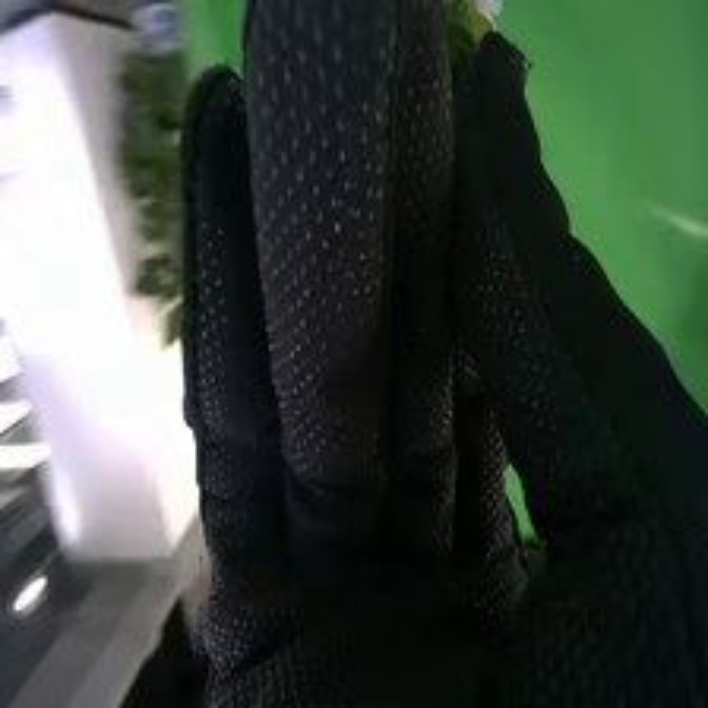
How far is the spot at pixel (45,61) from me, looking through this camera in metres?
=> Approximately 2.35 metres.
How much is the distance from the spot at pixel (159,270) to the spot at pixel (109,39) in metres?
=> My estimate is 0.93 metres.
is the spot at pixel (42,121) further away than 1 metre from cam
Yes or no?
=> yes
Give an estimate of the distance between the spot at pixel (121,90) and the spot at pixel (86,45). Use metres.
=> They're about 0.23 metres apart.
